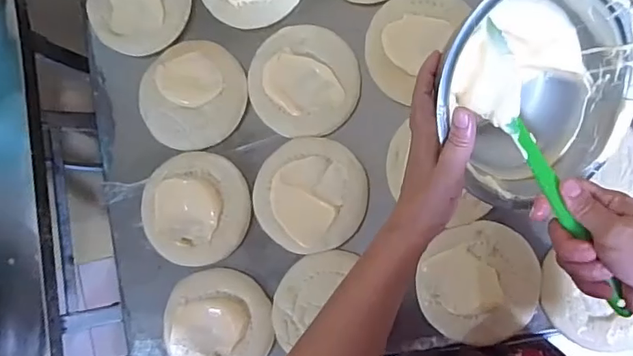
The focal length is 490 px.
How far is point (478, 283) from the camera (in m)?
0.60
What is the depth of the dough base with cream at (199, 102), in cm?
65.4
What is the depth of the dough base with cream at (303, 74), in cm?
64.5
